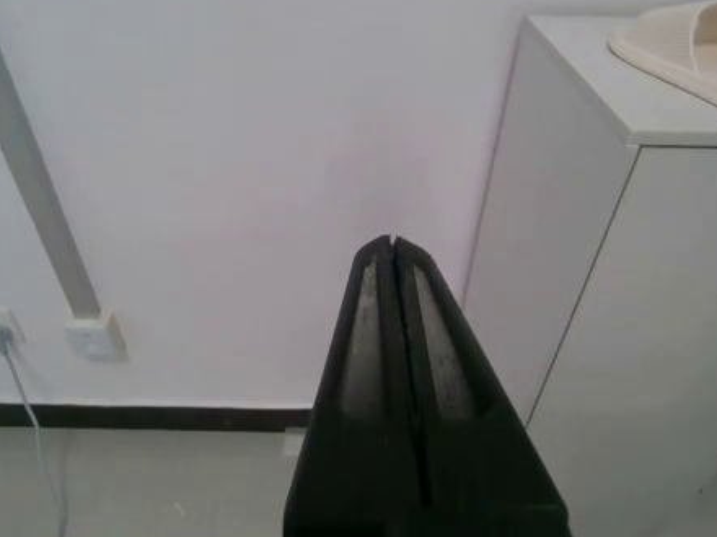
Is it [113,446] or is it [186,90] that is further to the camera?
[113,446]

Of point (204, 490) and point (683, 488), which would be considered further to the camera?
point (204, 490)

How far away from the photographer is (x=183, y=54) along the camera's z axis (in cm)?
51.1

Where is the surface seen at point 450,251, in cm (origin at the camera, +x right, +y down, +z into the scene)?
(11.4, -2.1, 66.6)

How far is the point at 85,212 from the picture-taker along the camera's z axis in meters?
0.617

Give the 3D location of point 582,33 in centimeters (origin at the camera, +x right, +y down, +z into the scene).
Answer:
(18.4, -19.4, 43.9)

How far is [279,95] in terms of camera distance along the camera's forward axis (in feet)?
1.771

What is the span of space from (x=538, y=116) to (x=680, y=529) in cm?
61.4

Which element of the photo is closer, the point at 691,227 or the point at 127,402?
the point at 691,227

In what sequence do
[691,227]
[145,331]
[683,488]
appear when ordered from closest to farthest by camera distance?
[691,227]
[683,488]
[145,331]

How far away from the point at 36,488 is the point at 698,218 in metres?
0.943

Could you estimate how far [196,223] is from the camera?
2.072 feet

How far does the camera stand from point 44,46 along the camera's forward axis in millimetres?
502

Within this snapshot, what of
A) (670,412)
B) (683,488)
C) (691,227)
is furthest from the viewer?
(683,488)

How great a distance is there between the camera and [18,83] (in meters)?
0.523

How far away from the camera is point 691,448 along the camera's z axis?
522 millimetres

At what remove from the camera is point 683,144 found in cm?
30.0

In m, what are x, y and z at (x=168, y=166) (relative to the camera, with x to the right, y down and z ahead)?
(-0.212, -0.113, 0.584)

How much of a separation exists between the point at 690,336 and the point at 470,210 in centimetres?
28.1

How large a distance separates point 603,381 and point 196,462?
663mm

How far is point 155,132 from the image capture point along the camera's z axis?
55.8 cm

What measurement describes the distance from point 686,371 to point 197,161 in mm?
514

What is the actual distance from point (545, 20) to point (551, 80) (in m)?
0.094
